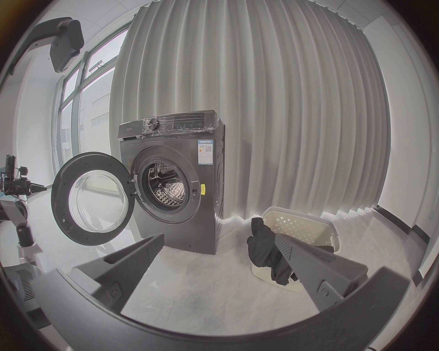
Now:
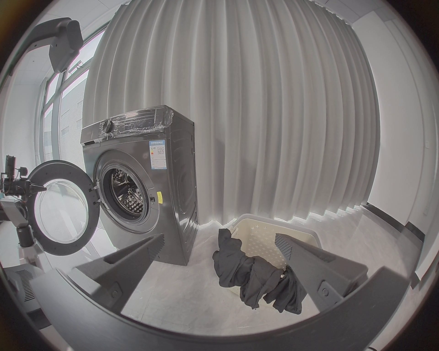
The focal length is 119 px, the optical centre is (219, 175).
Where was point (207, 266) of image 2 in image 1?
[234, 255]
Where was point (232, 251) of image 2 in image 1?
[268, 233]
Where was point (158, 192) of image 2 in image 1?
[202, 185]
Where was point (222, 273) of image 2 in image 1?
[258, 254]
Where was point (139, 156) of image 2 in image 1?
[186, 152]
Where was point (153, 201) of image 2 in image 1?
[195, 193]
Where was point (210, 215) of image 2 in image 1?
[233, 211]
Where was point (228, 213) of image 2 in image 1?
[250, 209]
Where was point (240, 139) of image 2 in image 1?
[264, 142]
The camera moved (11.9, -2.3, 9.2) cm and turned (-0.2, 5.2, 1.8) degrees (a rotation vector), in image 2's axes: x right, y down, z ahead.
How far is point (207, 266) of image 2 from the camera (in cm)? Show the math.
Same point in image 1: (234, 255)
Lens distortion: too large to triangulate
Estimated depth ≈ 60.3 cm
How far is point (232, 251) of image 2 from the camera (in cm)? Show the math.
Same point in image 1: (268, 233)
Lens distortion: too large to triangulate
Estimated depth ≈ 35.0 cm
